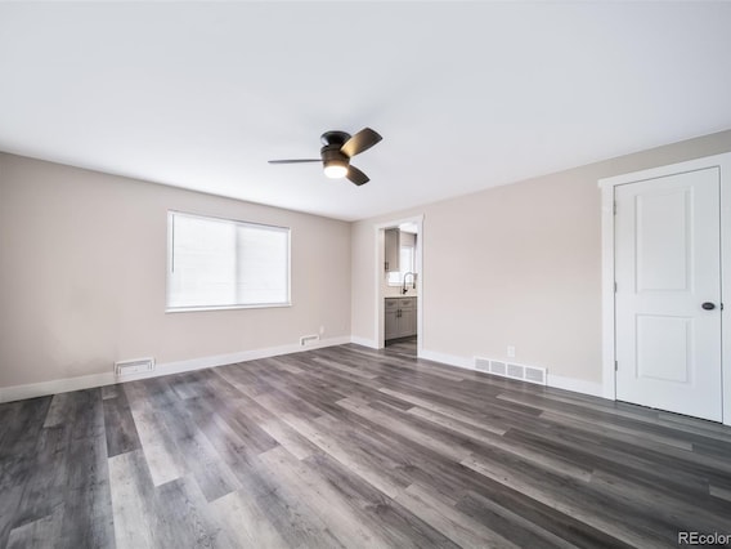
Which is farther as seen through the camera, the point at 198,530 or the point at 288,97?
the point at 288,97

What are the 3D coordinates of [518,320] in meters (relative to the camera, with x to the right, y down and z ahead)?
(1.89, 0.58, 3.74)

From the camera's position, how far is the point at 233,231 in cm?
432

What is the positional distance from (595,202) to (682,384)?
186 cm

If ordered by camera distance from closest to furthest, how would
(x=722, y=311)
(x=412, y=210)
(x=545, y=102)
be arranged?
(x=545, y=102) < (x=722, y=311) < (x=412, y=210)

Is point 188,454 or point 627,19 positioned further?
point 188,454

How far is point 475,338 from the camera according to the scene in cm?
411

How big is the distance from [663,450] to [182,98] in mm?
4219

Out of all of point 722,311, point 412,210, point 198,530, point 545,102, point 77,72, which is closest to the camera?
point 198,530

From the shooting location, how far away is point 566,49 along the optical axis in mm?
1667

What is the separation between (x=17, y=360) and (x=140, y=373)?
1.06m

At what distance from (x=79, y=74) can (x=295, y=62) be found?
1365 mm

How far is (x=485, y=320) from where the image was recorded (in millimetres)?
4028

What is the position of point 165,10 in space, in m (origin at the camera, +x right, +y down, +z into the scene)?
(-0.96, -1.26, 1.32)

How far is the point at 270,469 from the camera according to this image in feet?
5.89

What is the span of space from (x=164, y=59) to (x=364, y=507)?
2736 millimetres

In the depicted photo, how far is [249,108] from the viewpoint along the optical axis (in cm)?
208

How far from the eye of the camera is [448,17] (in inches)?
56.6

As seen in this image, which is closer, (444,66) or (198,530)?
(198,530)

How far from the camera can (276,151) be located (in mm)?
2741

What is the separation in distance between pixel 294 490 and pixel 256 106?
8.29 ft

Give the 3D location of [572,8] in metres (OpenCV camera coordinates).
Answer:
(0.98, -1.27, 1.43)

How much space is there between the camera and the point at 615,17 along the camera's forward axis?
150cm
